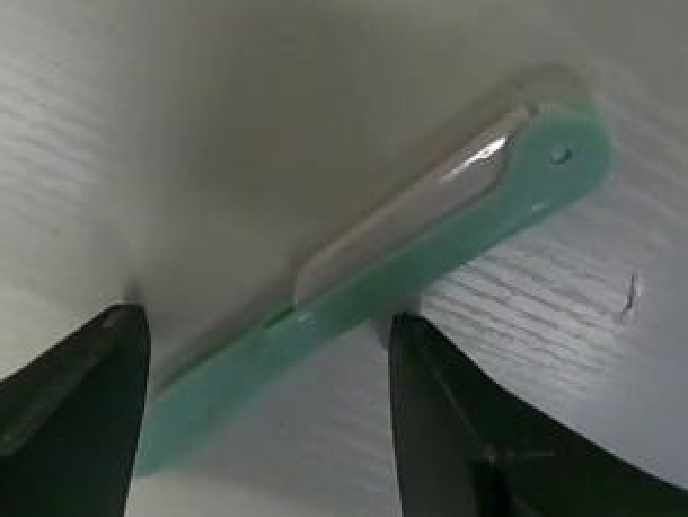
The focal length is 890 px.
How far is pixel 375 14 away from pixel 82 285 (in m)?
0.065

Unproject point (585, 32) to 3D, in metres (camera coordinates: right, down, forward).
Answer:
(0.033, -0.031, 0.123)

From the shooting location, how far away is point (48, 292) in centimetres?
14.5

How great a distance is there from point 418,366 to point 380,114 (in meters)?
0.037

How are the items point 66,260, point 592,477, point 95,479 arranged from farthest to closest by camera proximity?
1. point 66,260
2. point 95,479
3. point 592,477

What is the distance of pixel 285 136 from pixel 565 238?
0.155ft

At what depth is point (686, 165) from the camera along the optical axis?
0.135 m

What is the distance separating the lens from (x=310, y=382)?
6.18 inches

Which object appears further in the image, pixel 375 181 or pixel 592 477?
pixel 375 181

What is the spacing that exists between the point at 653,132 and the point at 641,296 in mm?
30

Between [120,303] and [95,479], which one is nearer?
[95,479]

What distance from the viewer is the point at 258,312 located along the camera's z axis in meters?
0.148

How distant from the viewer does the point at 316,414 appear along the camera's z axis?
161mm

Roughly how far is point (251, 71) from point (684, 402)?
0.321 ft

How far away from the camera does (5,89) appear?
12.5cm

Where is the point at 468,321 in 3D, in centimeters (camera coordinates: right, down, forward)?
(2.1, 1.0, 15.1)

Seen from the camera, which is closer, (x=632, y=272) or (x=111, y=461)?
(x=111, y=461)

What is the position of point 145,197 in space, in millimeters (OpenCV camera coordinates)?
(-31, -9, 136)

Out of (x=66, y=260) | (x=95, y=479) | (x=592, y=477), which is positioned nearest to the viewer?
(x=592, y=477)

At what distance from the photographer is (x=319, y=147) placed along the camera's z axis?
5.18 inches

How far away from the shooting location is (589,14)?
122 mm

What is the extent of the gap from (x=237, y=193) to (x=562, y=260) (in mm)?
53

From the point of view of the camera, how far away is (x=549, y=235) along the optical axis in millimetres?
142
